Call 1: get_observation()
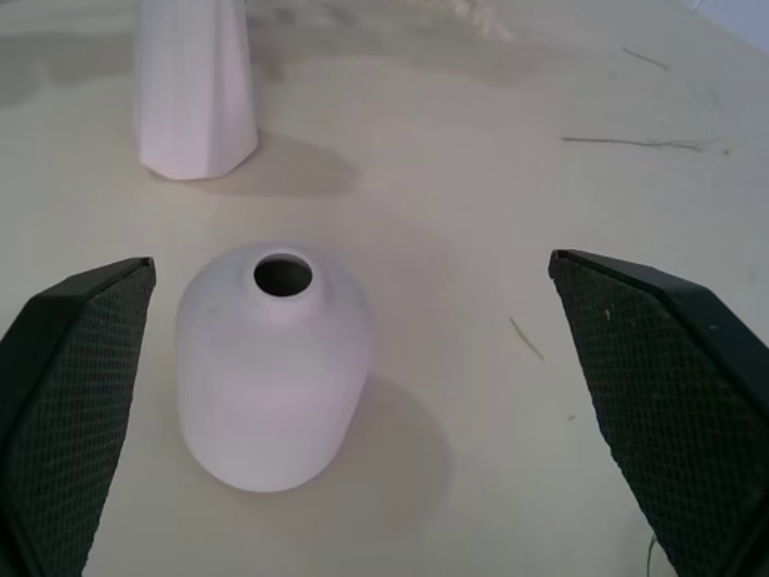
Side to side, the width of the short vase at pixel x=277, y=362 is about 6.3 centimeters.
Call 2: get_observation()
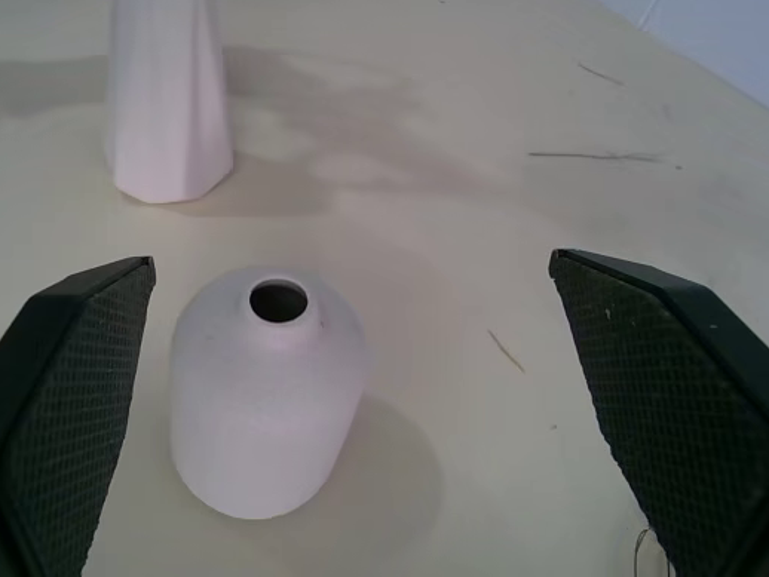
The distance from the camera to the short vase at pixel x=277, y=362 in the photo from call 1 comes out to 18.0 centimeters.
